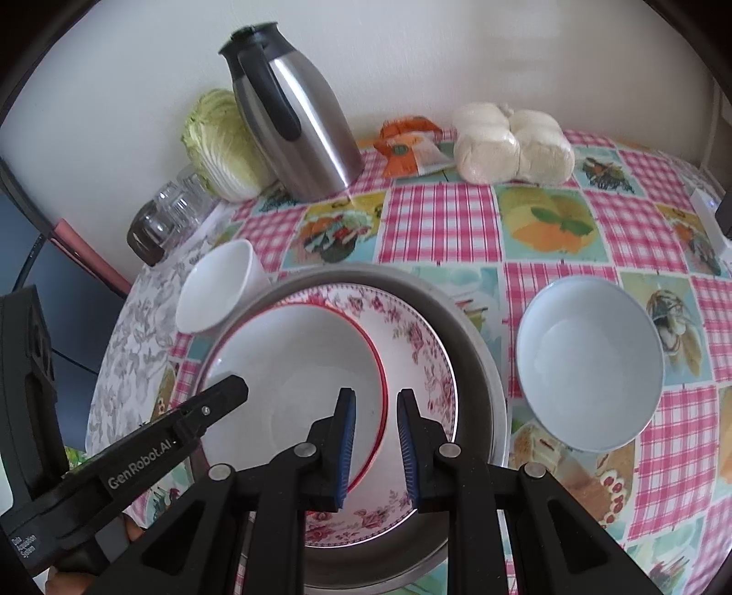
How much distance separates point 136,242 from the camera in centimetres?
39.3

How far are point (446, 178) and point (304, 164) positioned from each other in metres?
0.185

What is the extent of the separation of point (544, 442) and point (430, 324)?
0.122 m

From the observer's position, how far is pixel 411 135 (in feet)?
1.010

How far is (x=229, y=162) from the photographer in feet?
1.110

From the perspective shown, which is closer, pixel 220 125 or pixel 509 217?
pixel 509 217

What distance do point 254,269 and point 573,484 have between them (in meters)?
0.327

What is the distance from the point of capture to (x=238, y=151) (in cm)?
33.3

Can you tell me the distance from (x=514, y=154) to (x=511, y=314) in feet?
0.590

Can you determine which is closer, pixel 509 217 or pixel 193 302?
pixel 509 217

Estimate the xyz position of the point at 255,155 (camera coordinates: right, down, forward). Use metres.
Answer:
(-0.180, -0.261, 0.357)

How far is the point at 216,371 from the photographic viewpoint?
0.480ft

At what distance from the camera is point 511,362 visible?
19.5cm

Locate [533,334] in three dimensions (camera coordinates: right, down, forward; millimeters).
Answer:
(103, 8, 157)

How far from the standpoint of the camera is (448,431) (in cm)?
13.8

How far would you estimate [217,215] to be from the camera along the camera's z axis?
0.462m

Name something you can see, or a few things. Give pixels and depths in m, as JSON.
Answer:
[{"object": "pink checked cloth", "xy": [439, 219], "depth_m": 0.277}, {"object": "cabbage", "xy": [220, 142], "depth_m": 0.305}, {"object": "white square bowl", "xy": [215, 283], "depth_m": 0.304}, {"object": "pale blue bowl", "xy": [589, 361], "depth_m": 0.150}, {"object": "orange packet", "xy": [406, 147], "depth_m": 0.296}, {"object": "floral plate", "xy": [420, 348], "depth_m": 0.177}]

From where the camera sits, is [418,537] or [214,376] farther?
[214,376]
